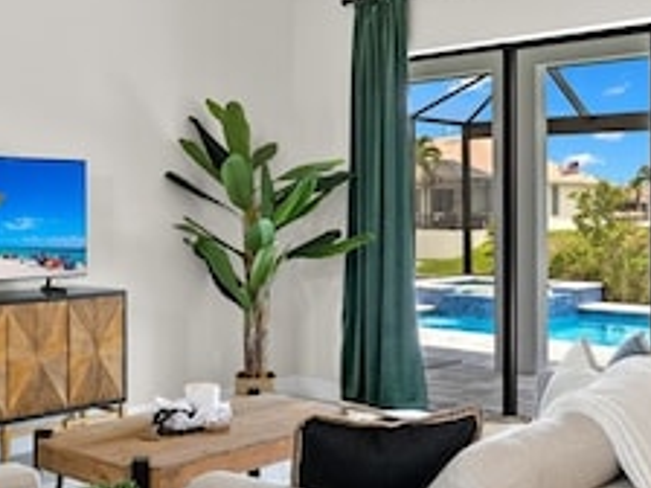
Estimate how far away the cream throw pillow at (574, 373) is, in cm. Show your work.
Edge pixels: (537, 412), (602, 364)
True size ≈ 25.2 cm
Size in pixels = √((602 − 537)² + (412 − 364)²) = 81 px
Focal length ≈ 960 px
Depth = focal length × true size / size in pixels = 960 × 25.2 / 81 = 298.7 cm
